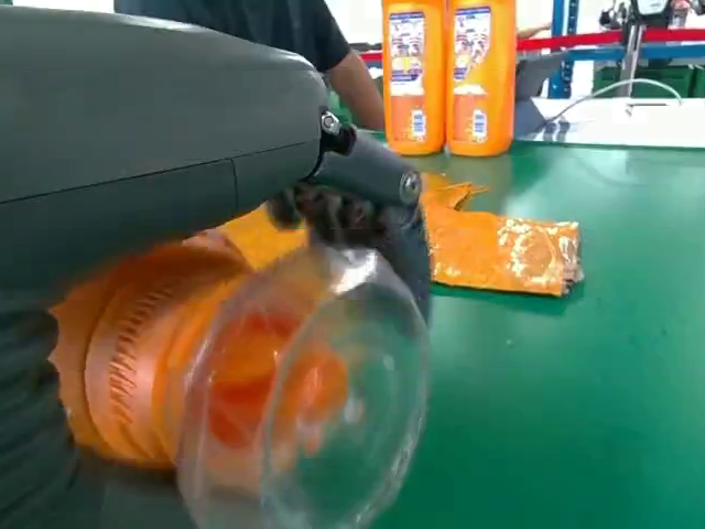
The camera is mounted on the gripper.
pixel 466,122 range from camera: 25.4 in.
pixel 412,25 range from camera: 24.4 in.
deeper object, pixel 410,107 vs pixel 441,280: Pixel 410,107.
